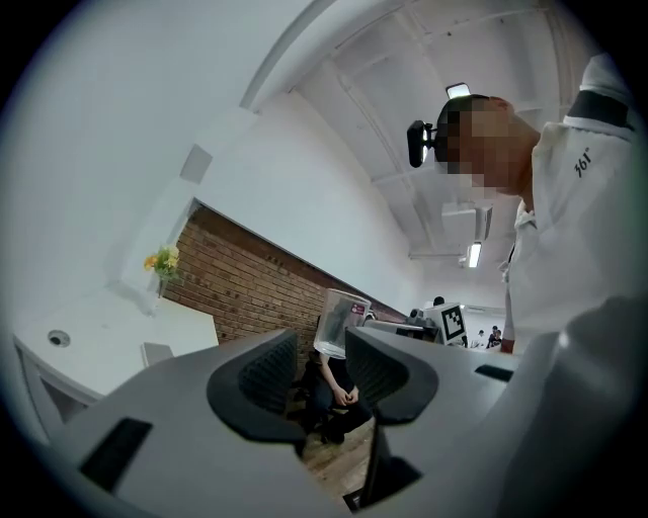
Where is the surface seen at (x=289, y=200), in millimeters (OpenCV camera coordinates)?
(-285, -500, 1262)

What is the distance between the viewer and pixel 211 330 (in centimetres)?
65.5

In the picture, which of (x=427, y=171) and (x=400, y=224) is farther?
(x=400, y=224)

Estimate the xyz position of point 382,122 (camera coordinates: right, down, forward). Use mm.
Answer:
(733, -1652, 1423)

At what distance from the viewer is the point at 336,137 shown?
163.4 centimetres

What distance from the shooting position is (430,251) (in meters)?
3.291

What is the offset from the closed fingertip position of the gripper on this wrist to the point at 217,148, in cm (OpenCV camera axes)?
(-62.9, -70.8, 57.3)

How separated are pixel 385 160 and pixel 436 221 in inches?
68.37

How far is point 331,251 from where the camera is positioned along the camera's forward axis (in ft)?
5.283

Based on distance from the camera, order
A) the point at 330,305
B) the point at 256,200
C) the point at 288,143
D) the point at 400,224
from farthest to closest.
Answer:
the point at 400,224, the point at 288,143, the point at 256,200, the point at 330,305

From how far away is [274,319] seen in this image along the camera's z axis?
133.8cm

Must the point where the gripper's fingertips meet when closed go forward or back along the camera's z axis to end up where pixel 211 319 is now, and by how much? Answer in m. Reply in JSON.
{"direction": "forward", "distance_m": 0.674}

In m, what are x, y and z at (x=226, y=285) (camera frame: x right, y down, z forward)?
(-0.745, 0.216, 1.070)

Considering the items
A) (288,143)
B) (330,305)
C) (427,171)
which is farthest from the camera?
(427,171)

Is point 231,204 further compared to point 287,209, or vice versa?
point 287,209

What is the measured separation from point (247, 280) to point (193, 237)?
0.534 metres

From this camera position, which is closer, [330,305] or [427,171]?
[330,305]

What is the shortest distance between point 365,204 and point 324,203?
779 millimetres

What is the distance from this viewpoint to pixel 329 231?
1584 mm

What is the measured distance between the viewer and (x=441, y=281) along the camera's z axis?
12.560 feet

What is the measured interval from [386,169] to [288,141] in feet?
4.682

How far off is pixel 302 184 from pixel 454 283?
15.681 ft

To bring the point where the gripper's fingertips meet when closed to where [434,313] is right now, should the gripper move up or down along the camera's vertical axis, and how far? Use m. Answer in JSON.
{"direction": "down", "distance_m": 0.043}

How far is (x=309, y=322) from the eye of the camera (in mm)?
1601

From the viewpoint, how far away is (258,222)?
110.1 cm

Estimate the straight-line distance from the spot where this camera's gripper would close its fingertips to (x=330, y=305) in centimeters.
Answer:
13.2

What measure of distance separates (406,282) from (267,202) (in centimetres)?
334.4
